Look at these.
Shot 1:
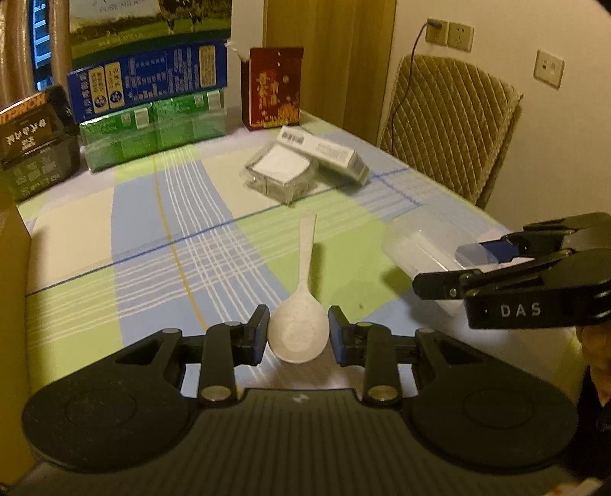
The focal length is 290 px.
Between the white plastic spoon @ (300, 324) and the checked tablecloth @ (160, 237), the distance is 21 cm.
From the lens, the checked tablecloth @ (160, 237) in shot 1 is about 29 cm away.
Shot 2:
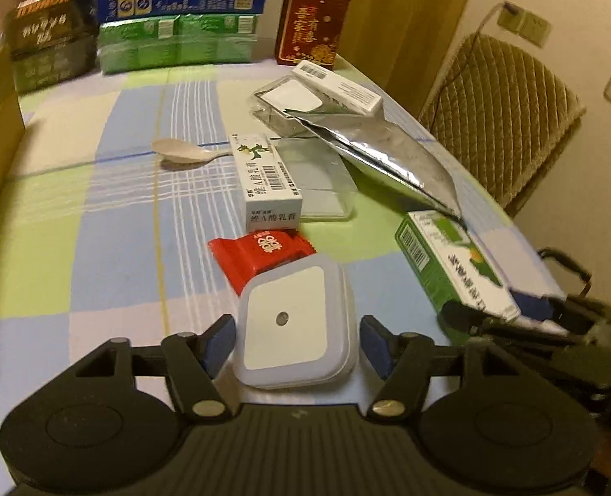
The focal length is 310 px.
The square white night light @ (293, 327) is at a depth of 13 cm.
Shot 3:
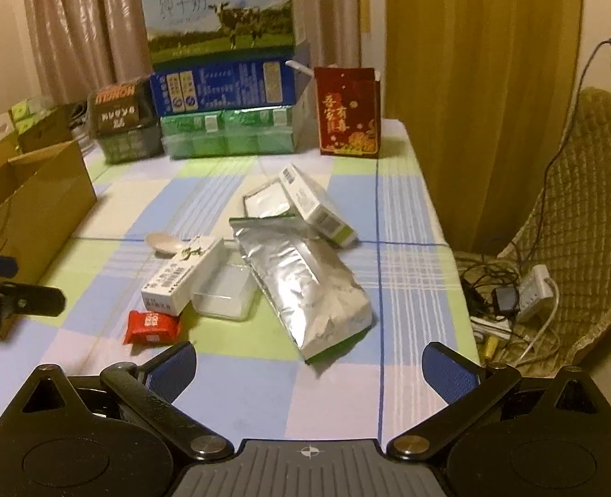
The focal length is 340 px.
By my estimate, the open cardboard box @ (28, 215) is 38 cm from the camera.
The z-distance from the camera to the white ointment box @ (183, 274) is 34 cm.
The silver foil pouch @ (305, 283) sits 31 cm from the camera.
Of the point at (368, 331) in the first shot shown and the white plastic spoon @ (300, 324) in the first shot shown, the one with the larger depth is the white plastic spoon @ (300, 324) in the first shot shown.
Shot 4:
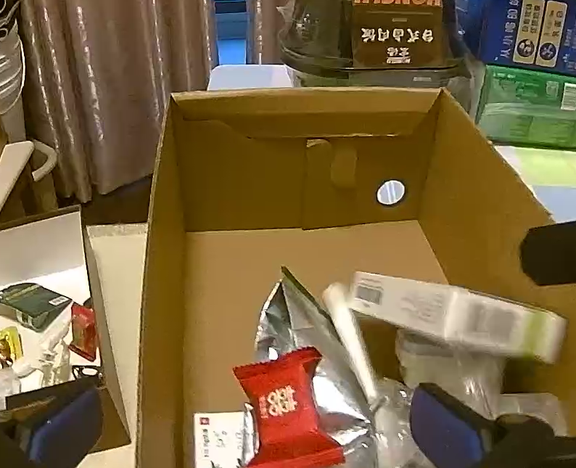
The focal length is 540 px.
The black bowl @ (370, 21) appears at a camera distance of 50 cm.
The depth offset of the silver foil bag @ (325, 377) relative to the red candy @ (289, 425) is 4 cm.
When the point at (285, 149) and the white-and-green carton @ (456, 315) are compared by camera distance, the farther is the point at (285, 149).
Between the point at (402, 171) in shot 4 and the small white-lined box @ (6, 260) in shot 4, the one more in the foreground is the point at (402, 171) in shot 4.
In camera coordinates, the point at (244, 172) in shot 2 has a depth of 22 cm.
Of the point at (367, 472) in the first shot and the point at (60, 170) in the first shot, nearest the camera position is the point at (367, 472) in the first shot.
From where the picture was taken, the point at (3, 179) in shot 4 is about 112 cm away.
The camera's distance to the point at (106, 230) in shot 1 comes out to 29 cm.
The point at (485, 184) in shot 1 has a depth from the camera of 67 cm.
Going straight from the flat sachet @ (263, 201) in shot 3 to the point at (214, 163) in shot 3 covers 25 cm.
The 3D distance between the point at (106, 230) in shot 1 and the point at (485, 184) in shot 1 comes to 86 cm.
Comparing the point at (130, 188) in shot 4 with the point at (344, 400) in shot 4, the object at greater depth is the point at (130, 188) in shot 4.
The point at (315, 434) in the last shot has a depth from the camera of 23 cm.
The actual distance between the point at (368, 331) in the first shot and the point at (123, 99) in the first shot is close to 49 cm.
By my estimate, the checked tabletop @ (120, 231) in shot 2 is 21 cm from the camera.
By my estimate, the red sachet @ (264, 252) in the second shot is 20 cm from the camera.
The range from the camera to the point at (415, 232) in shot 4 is 46 cm.
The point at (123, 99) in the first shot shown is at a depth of 35 cm.
